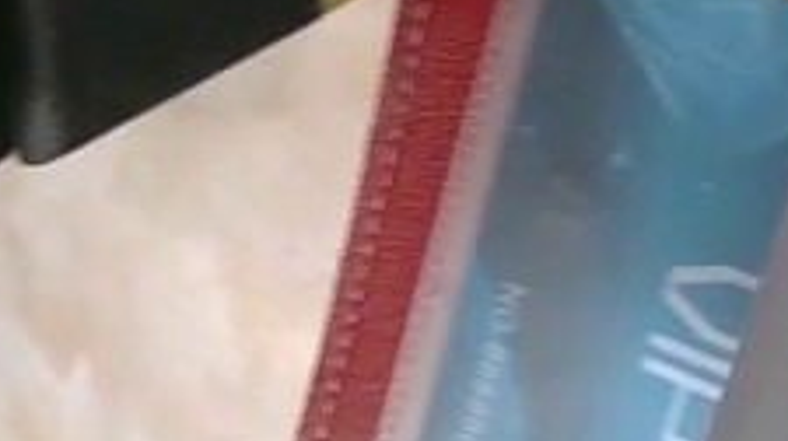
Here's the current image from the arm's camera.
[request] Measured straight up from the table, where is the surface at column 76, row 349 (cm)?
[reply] 0.0 cm
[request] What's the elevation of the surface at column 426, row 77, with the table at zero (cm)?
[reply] 1.5 cm
